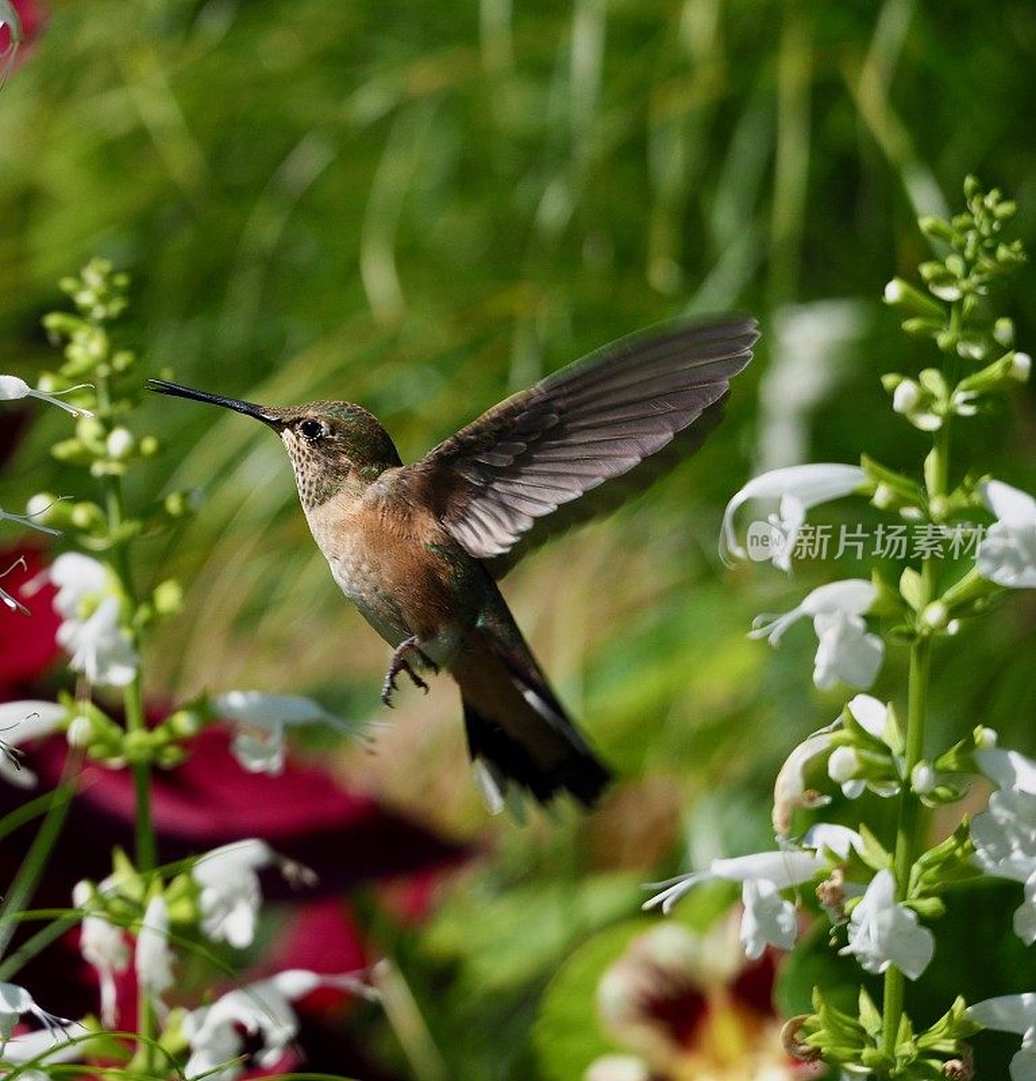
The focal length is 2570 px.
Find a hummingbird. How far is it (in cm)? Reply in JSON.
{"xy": [499, 518], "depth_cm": 32.8}
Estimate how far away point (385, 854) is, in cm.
43.6
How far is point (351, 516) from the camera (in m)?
0.32
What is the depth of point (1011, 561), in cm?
27.3
